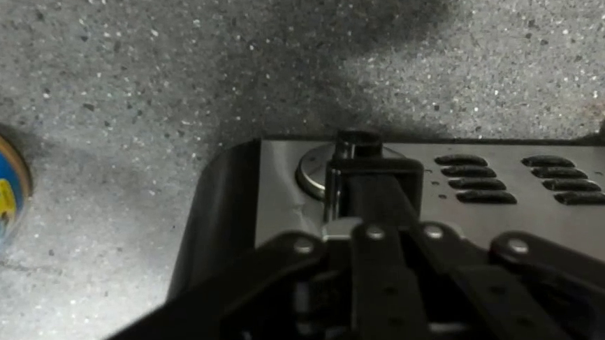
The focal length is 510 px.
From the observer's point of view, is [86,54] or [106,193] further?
[106,193]

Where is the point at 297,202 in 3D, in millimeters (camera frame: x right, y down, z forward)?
(-2, 12, 191)

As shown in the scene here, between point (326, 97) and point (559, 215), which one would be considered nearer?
point (559, 215)

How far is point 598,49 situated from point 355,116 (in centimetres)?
11.6

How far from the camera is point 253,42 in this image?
22.9 centimetres

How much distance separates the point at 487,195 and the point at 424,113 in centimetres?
6.2

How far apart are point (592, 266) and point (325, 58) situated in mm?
148

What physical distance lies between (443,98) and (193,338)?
0.627ft

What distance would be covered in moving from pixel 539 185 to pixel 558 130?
61 millimetres

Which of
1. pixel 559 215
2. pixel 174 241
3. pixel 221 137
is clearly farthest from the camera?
pixel 174 241

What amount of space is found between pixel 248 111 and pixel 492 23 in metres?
0.118

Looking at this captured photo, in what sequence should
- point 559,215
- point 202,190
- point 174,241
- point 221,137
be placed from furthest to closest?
point 174,241
point 221,137
point 202,190
point 559,215

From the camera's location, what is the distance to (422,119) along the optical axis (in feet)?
0.831

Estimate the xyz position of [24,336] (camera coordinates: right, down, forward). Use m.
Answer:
(-0.173, 0.103, 0.315)

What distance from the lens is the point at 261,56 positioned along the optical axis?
0.232 metres

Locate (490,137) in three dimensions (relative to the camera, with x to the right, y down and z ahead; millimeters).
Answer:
(94, -16, 261)

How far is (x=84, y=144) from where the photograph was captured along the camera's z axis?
9.84 inches

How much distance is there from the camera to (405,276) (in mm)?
103

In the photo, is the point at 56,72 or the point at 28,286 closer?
the point at 56,72

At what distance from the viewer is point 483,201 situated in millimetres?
202

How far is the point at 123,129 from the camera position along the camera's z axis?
0.247 meters

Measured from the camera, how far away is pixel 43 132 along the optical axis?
0.246 metres

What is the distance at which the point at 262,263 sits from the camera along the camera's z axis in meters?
0.114
